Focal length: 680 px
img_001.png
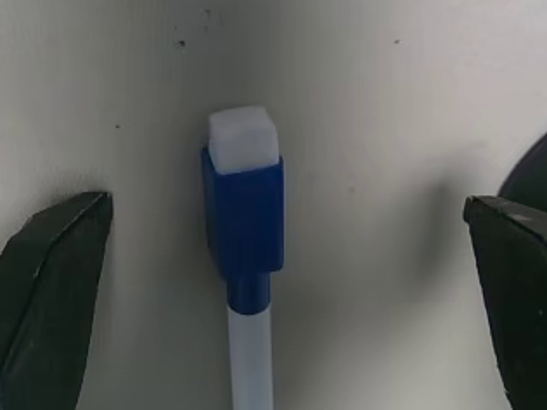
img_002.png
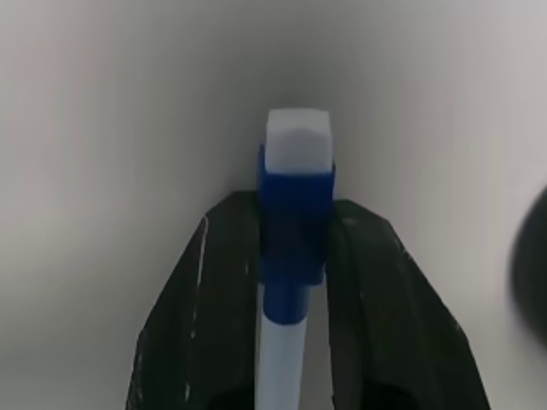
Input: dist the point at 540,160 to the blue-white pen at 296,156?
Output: 6.6 cm.
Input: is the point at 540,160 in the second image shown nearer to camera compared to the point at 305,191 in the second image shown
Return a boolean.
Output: False
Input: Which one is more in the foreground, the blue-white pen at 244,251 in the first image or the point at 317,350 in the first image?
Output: The blue-white pen at 244,251 in the first image.
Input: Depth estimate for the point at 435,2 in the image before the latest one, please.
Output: 12.5 cm.
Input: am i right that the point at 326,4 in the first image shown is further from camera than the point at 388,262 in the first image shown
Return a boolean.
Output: False
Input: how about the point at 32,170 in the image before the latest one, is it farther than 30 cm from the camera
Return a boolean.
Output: False
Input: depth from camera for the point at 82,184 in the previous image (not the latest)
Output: 12.2 cm.
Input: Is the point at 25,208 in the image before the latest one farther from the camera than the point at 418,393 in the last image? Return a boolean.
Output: True
